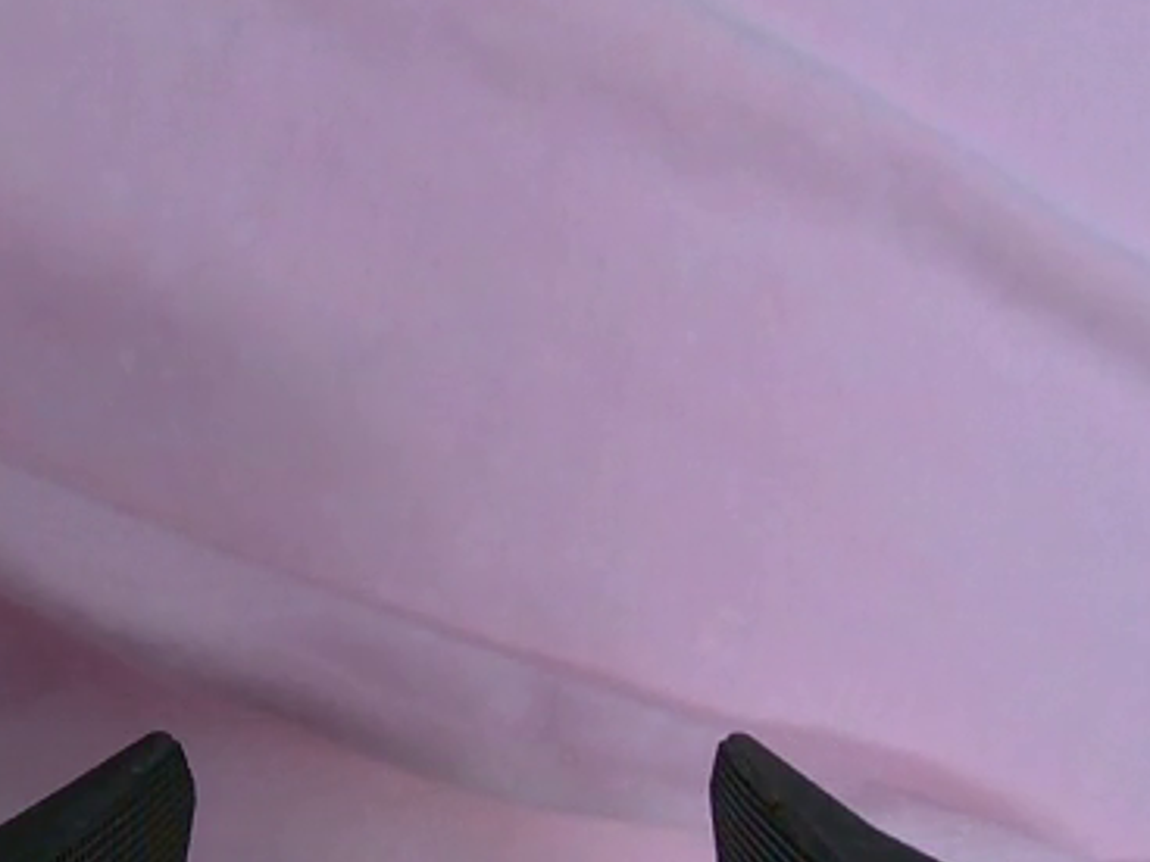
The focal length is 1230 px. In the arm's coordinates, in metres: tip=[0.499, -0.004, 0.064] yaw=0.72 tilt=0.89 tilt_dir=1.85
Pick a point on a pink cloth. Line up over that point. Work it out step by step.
Pink cloth: at (448, 329)
Where the gripper would land: (324, 709)
Offset right in the picture ≈ 0.020 m
Offset up in the picture ≈ 0.058 m
Picture right, in the arm's axes = (cos(yaw), sin(yaw)) = (cos(0.72), sin(0.72)) = (0.752, 0.659)
Picture up, in the arm's axes = (-sin(yaw), cos(yaw)) = (-0.659, 0.752)
Move = offset right × picture right + offset up × picture up = 0.020 × (0.752, 0.659) + 0.058 × (-0.659, 0.752) = (-0.023, 0.057) m
New position = tip + move = (0.499, -0.004) + (-0.023, 0.057) = (0.476, 0.053) m
Length of the move = √((-0.023)² + 0.057²) = 0.061 m
Already lined up (within 0.02 m)? 0.061 ≥ 0.02, so no
